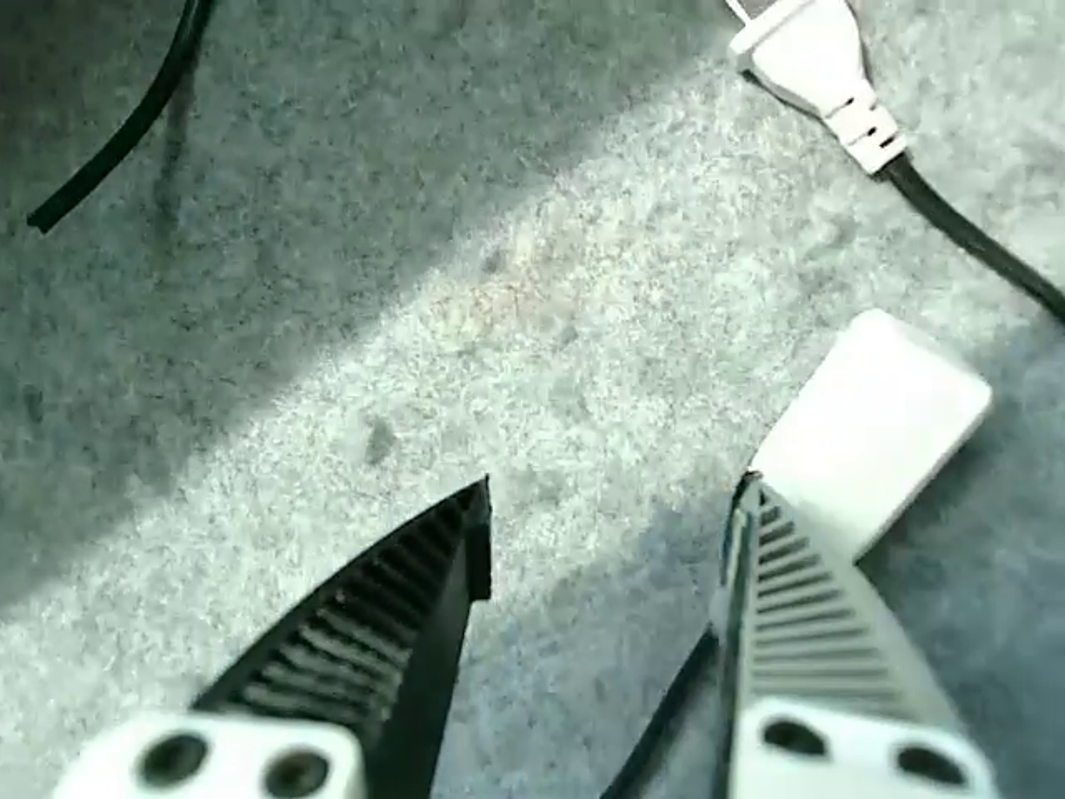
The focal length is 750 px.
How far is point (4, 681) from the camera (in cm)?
21.8
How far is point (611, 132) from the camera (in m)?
0.17
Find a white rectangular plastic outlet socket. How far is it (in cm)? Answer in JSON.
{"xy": [874, 426], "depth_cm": 13.7}
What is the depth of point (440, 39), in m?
0.18
